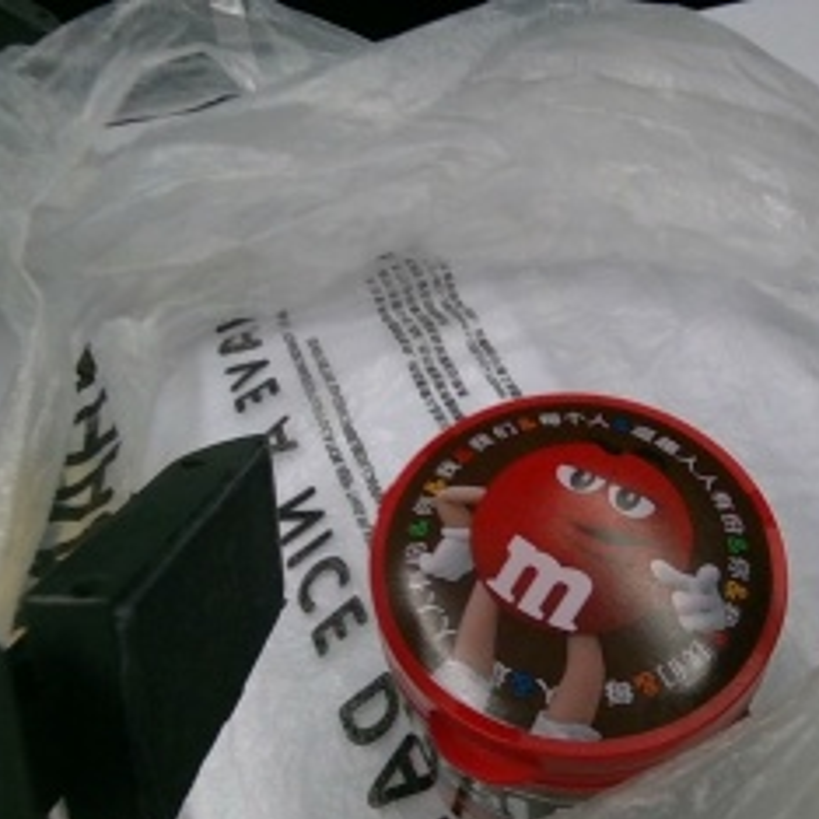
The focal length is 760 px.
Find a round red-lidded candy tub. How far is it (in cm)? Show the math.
Location: (575, 572)
Endpoints: (390, 664), (768, 506)
Size in pixels = sqrt((768 - 390)^2 + (664 - 506)^2) = 410 px
True size ≈ 6.3 cm
Distance = focal length * true size / size in pixels = 760 * 6.3 / 410 = 11.7 cm
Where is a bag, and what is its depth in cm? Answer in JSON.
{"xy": [341, 236], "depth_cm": 24.6}
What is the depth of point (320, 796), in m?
0.161
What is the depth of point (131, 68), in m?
0.224
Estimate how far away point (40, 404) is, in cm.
18.7
